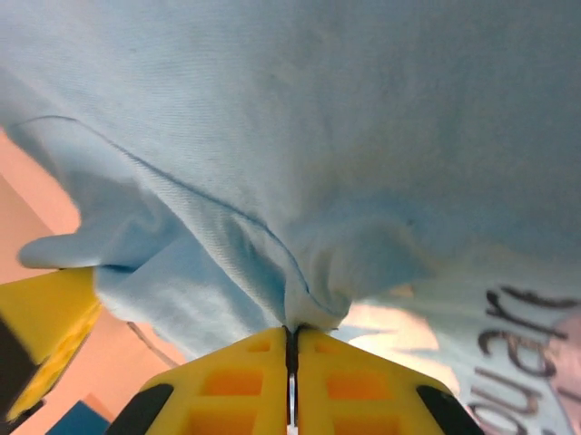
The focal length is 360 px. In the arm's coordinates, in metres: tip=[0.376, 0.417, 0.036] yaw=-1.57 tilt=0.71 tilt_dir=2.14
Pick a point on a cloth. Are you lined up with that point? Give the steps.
Cloth: at (269, 163)
Where the gripper would land if lowered vertically: (305, 328)
Error right in the image ≈ -0.020 m
Error up in the image ≈ 0.040 m
Image right, in the arm's axes = (cos(yaw), sin(yaw)) = (cos(-1.57), sin(-1.57)) = (0.001, -1.000)
Image up, in the arm's axes = (-sin(yaw), cos(yaw)) = (1.000, 0.001)
Move = error right × image right + error up × image up = -0.020 × (0.001, -1.000) + 0.040 × (1.000, 0.001) = (0.040, 0.020) m
Goal = tip + move = (0.376, 0.417) + (0.040, 0.020) = (0.416, 0.437) m
Length of the move = √(0.040² + 0.020²) = 0.045 m
Lined up (within 0.02 m)? 0.045 ≥ 0.02, so no
